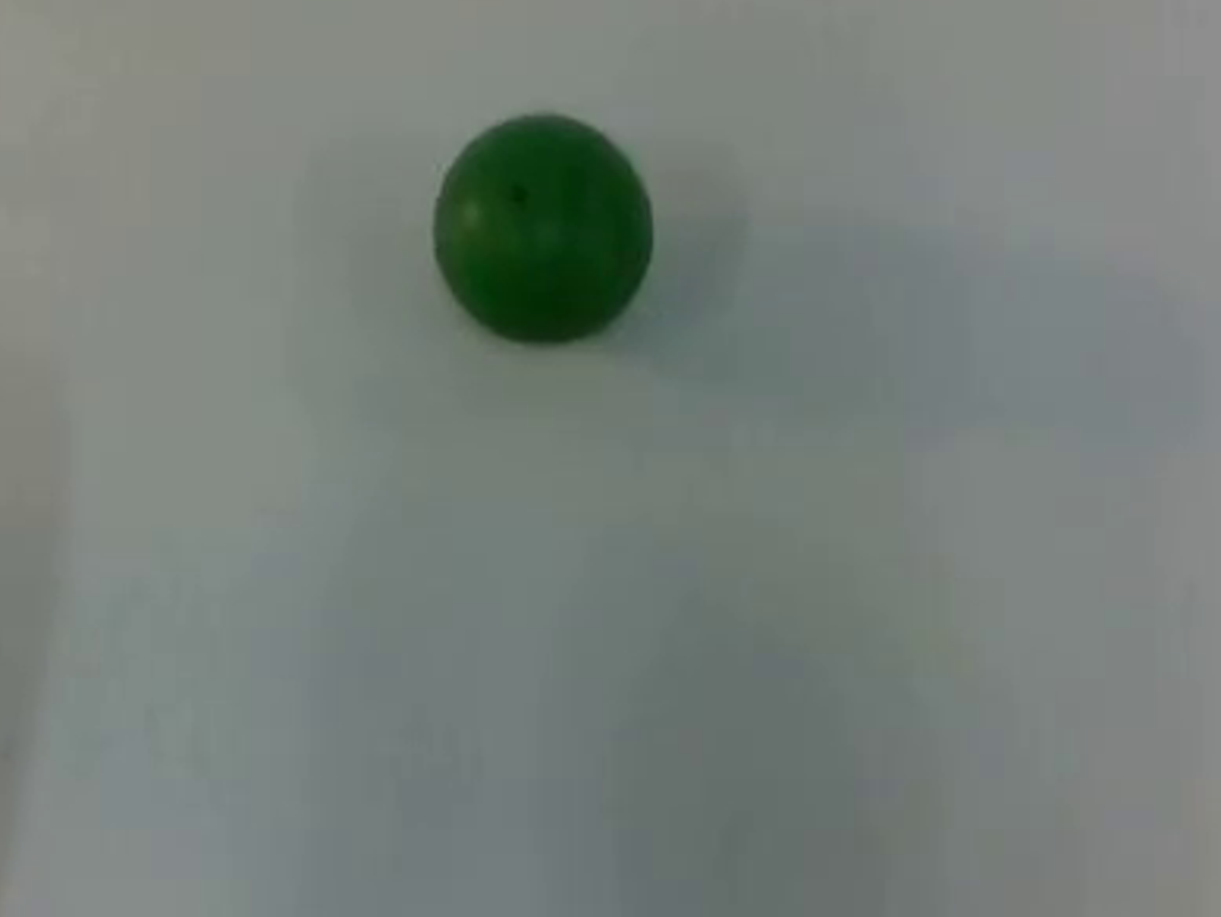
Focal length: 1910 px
The distance from the camera to the green ball is 36.9 centimeters.
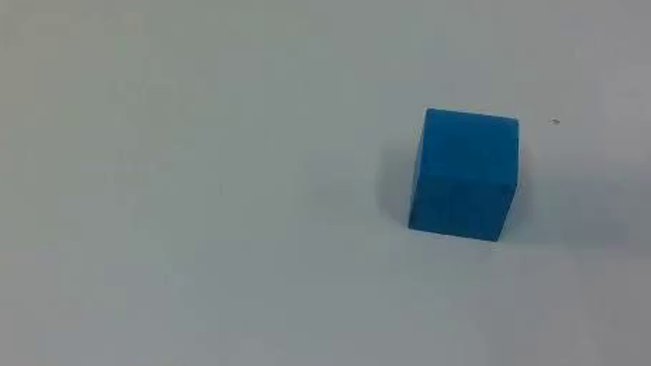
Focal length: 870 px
The distance from the camera to the blue cube is 45.1 centimeters.
